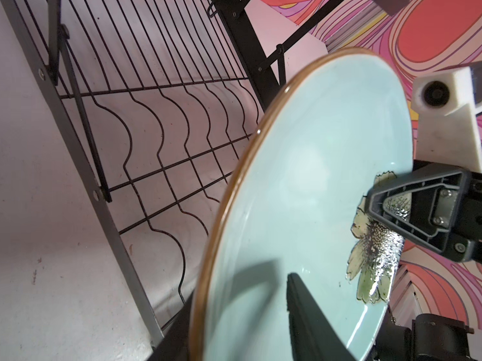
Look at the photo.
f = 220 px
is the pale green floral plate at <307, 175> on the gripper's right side yep
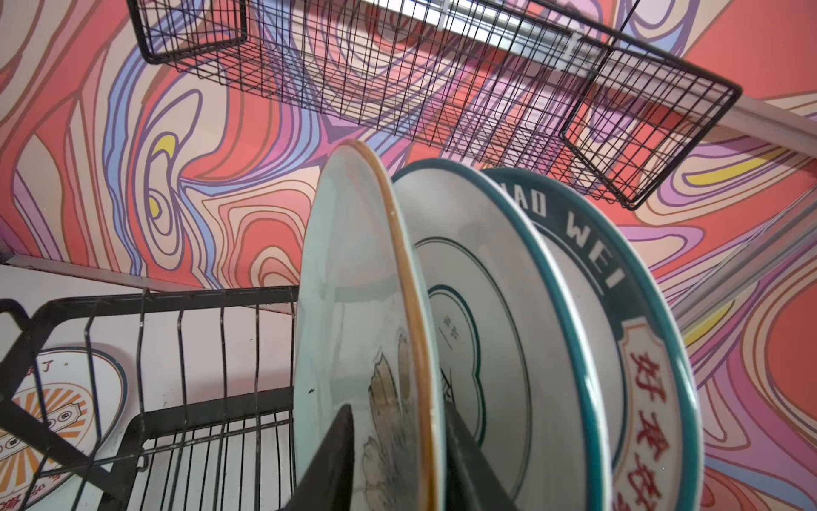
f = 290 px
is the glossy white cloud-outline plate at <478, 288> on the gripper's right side yep
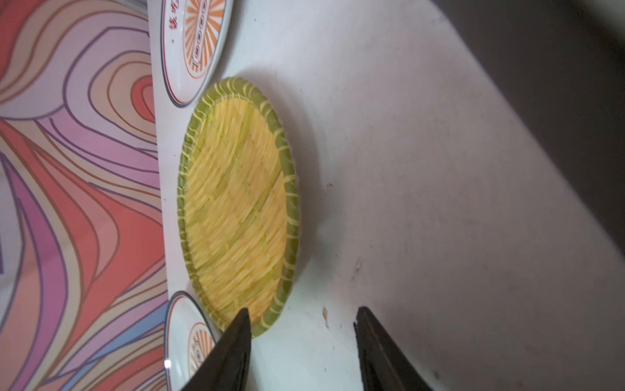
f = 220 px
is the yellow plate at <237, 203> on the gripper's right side nope
